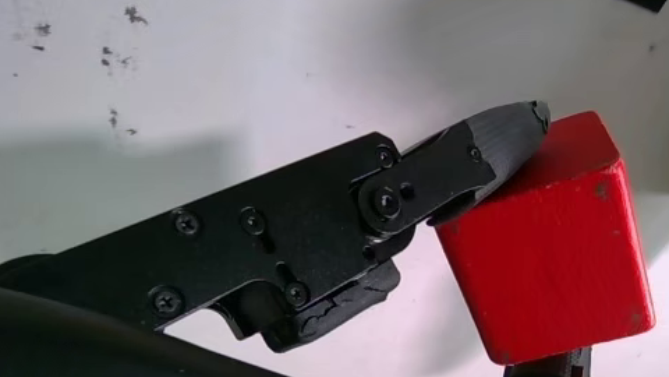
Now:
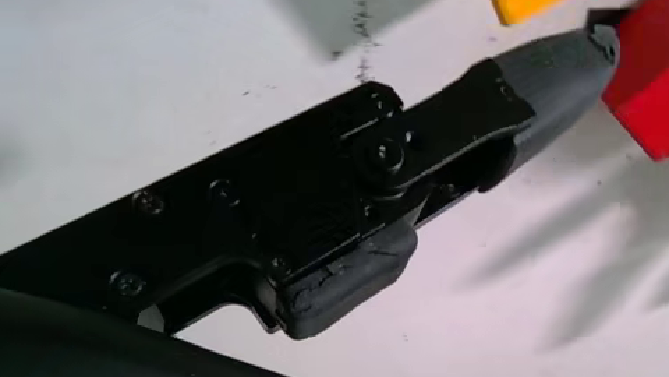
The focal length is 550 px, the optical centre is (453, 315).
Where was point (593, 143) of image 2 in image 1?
[479, 90]
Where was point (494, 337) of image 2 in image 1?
[333, 374]
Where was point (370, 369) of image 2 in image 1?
out of view
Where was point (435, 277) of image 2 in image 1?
hidden
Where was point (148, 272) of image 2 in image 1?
on the gripper
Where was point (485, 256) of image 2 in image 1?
hidden
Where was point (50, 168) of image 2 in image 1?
out of view
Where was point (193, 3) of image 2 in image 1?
out of view
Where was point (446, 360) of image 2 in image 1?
out of view
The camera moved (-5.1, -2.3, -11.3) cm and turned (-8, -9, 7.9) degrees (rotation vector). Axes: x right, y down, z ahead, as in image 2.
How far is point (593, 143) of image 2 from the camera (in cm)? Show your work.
Match in image 1: (479, 90)
Lens distortion: small
With the camera's turn undone = (479, 90) rotated by (8, 9, -7.9) degrees = (532, -18)
Shift in y = -18 - 143 = -161 px
Pixels from centre = -18 - 315 = -333 px
Depth = (focal length · move down - pixels from centre · move ahead) / shift = (550 · (-2.3) - (-333) · (-11.3)) / (-161) = (-1265 - 3762.9) / (-161) = -5027.9 / (-161) = 31.2 cm
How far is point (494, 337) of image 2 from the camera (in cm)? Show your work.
Match in image 1: (333, 374)
Lens distortion: small
With the camera's turn undone = (333, 374) rotated by (8, 9, -7.9) degrees = (425, 306)
Shift in x = 425 - 494 = -69 px
Pixels from centre = 425 - 453 = -28 px
Depth = (focal length · move right - pixels from centre · move ahead) / shift = (550 · (-5.1) - (-28) · (-11.3)) / (-69) = (-2805 - 316.4) / (-69) = -3121.4 / (-69) = 45.2 cm
